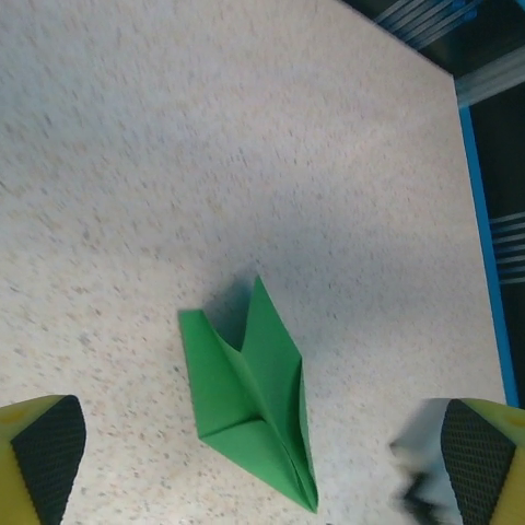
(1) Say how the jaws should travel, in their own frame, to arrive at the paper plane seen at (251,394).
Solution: 0.9 centimetres left / 18.3 centimetres down / 19.5 centimetres forward
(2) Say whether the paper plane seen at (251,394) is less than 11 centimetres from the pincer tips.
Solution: No
